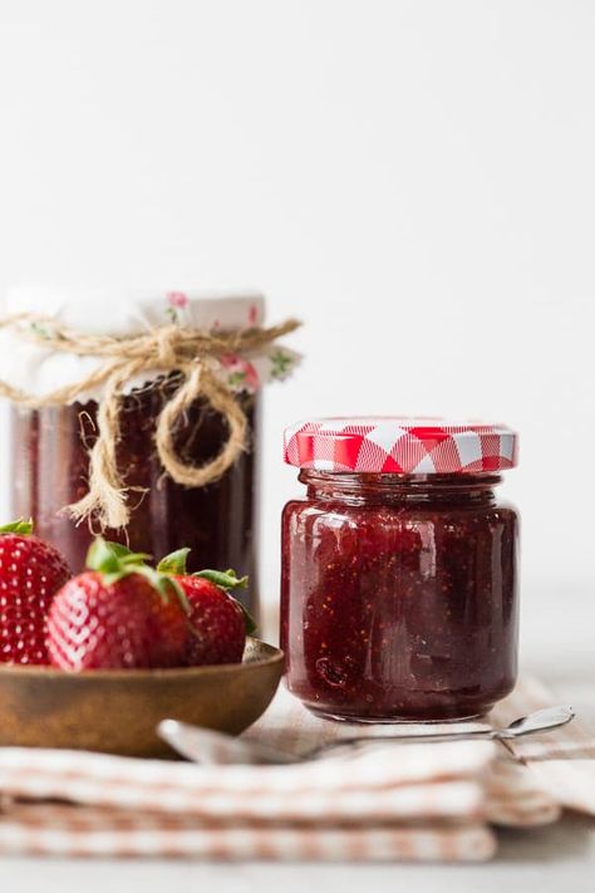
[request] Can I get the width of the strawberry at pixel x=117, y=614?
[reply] 3.4 cm.
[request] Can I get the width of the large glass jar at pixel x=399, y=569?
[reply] 6.4 cm.
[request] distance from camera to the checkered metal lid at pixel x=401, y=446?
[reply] 57.9 cm.
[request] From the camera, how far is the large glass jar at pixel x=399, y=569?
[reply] 58.3 cm.
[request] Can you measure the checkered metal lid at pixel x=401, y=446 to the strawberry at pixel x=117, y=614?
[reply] 9.9 cm.
